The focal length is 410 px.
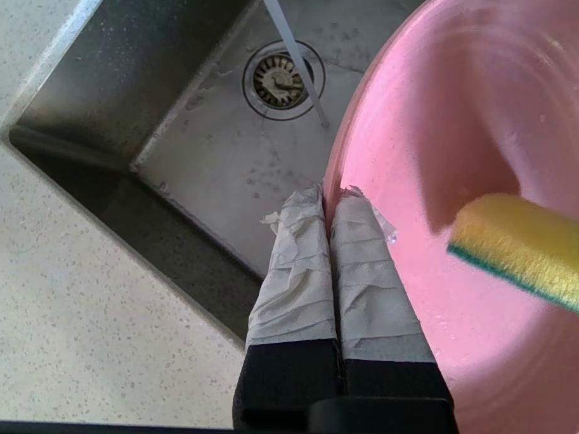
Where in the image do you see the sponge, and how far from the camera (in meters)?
(542, 251), 0.142 meters

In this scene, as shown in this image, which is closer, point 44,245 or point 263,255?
point 44,245

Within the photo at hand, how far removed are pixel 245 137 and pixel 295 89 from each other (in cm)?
10.8

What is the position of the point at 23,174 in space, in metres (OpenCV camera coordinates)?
(-0.262, -0.042, 0.391)

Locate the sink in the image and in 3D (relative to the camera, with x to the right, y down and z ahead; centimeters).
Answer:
(231, 147), at (-9.0, -10.8, 62.5)

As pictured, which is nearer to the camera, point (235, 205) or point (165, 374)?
point (165, 374)

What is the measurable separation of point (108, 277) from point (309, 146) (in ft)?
1.16

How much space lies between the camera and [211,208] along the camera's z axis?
0.61 metres

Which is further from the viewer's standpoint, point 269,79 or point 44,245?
point 269,79

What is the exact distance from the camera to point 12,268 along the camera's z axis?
0.38m

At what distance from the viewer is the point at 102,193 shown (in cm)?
46.6

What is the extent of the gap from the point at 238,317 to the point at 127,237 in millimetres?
134

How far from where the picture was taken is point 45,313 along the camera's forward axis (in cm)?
37.2

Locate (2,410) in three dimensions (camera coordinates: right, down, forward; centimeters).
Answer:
(-26.9, 18.1, 36.9)

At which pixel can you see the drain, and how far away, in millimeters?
[281,80], 631 millimeters

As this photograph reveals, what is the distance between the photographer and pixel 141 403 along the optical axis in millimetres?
350

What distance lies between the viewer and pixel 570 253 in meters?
0.14

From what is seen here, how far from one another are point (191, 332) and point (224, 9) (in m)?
0.47

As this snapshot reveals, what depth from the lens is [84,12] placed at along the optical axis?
405mm

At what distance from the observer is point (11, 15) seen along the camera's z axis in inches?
16.19
